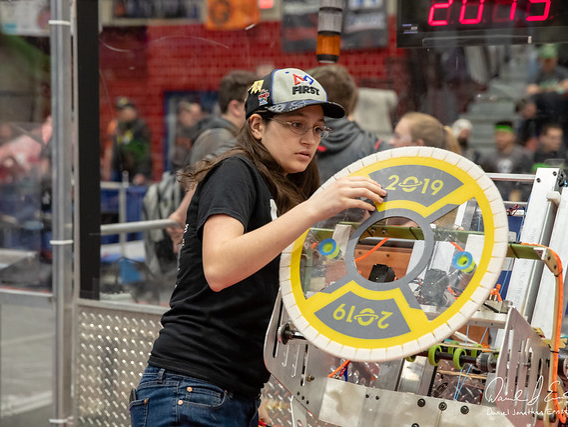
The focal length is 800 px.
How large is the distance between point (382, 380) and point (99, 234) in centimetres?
234

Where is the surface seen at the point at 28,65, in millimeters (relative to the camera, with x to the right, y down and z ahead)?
(-1348, -779, 4217)

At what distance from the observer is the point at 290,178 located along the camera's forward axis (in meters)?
2.34

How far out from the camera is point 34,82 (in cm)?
420

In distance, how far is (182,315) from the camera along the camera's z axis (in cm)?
209

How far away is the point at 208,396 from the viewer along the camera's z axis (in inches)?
79.9

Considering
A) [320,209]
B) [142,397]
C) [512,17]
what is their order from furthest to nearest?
[512,17]
[142,397]
[320,209]

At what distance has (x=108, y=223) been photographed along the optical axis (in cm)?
435

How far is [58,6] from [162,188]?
1461 mm

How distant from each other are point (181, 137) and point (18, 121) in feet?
4.32

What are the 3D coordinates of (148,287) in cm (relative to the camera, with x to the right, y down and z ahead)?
(-74, 41, 438)

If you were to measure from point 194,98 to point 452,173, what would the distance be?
356 centimetres

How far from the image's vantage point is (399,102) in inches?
181

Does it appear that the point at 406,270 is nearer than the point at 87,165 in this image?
Yes

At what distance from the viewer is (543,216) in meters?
2.36

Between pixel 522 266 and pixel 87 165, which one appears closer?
pixel 522 266

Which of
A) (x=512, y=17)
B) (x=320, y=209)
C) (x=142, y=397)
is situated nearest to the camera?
(x=320, y=209)

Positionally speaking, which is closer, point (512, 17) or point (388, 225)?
point (388, 225)

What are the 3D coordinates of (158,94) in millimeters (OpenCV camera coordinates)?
(-837, -790, 5318)

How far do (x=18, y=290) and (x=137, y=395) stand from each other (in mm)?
2207

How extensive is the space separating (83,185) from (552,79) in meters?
2.61

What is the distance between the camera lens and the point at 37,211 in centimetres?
419

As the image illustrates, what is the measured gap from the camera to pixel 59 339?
13.1ft
